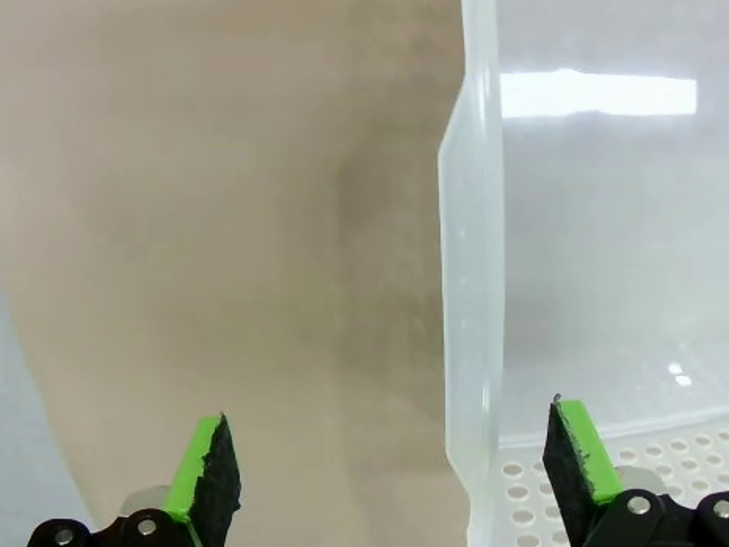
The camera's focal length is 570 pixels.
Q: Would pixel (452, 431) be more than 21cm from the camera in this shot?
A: no
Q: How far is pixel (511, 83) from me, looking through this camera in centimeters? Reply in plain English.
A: The camera depth at pixel (511, 83) is 18.9cm.
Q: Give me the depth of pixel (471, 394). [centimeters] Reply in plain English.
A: In this image, the depth of pixel (471, 394) is roughly 13.5cm.
